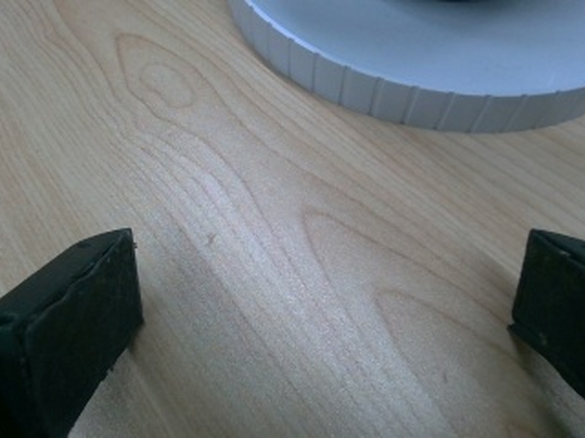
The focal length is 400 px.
depth from camera for the spot at x=359, y=30
A: 2.9 centimetres B: 6.0 centimetres C: 12.4 centimetres D: 1.4 centimetres
C: 12.4 centimetres
quick check: the spot at x=304, y=90 or the spot at x=549, y=409 closer to cam?
A: the spot at x=304, y=90 B: the spot at x=549, y=409
B: the spot at x=549, y=409
Estimate how far from the lens the spot at x=247, y=302 is.
A: 20.8 centimetres B: 14.2 centimetres C: 6.7 centimetres D: 9.7 centimetres
D: 9.7 centimetres
Work out how far the spot at x=549, y=409 is from the spot at x=74, y=31.
A: 9.1 centimetres B: 37.0 centimetres C: 18.3 centimetres D: 74.7 centimetres
C: 18.3 centimetres
Identify whichever of the spot at x=74, y=31 and the spot at x=554, y=362 lies farther from the camera.
A: the spot at x=554, y=362 B: the spot at x=74, y=31
B: the spot at x=74, y=31
What depth does the camera see the spot at x=538, y=106 at?
A: 5.3 centimetres B: 1.1 centimetres C: 11.3 centimetres D: 2.5 centimetres
C: 11.3 centimetres
